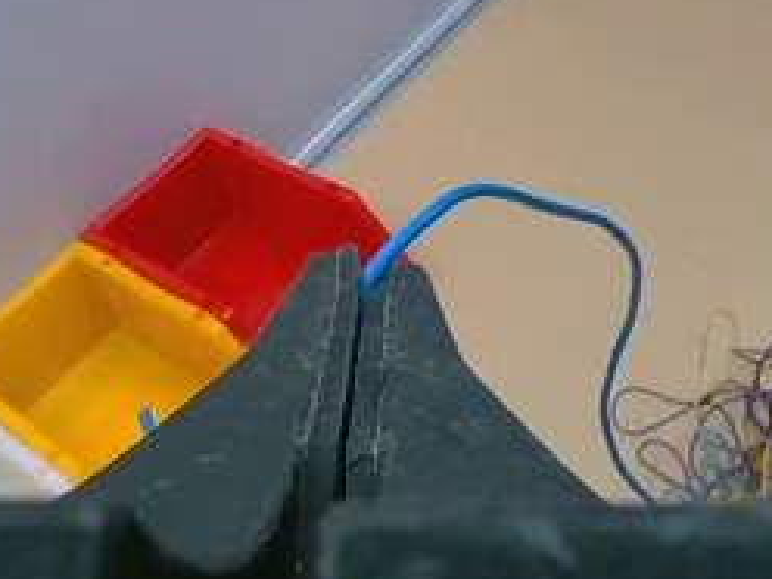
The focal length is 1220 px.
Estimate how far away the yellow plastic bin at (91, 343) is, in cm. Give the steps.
True size: about 10.8 cm
Edges: (28, 286), (139, 416)
Size in the image = sqrt((139 - 28)^2 + (416 - 286)^2) = 171 px
Distance = focal length * true size / size in the image = 1220 * 10.8 / 171 = 77.1 cm
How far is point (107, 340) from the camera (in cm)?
81.7
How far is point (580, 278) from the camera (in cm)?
79.0
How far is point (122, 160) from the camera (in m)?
0.80
